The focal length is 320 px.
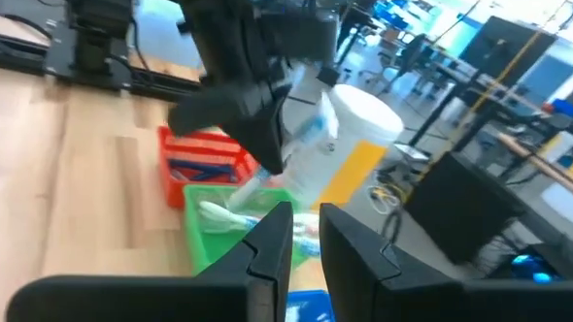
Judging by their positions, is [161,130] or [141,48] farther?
[141,48]

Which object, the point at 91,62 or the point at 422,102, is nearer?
the point at 91,62

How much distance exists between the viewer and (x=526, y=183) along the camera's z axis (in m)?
2.743

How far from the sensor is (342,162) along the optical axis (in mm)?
405

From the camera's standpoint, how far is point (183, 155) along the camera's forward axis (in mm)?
472

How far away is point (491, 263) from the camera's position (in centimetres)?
221.1

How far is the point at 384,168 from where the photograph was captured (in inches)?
109.93

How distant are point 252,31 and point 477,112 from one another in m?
2.957

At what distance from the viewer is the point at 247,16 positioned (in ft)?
0.738

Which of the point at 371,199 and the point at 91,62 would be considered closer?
the point at 91,62

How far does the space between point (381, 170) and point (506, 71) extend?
1.147 meters

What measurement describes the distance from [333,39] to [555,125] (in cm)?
270.6

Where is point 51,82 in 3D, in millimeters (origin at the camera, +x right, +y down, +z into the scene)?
(-369, -123, 486)

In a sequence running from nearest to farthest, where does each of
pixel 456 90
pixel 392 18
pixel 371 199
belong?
1. pixel 371 199
2. pixel 456 90
3. pixel 392 18

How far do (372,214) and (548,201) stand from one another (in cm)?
166.8

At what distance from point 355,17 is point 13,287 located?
15.096ft

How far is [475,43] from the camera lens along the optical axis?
2.657 meters

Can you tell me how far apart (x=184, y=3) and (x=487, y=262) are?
2.632 m

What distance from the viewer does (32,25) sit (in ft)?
1.897

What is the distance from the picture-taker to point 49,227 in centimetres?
31.7

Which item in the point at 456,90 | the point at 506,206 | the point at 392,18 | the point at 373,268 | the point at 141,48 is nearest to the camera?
the point at 373,268

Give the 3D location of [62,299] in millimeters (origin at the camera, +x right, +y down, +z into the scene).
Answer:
(-24, 15, 34)

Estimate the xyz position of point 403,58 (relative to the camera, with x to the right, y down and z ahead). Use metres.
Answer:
(1.806, -1.581, 4.863)
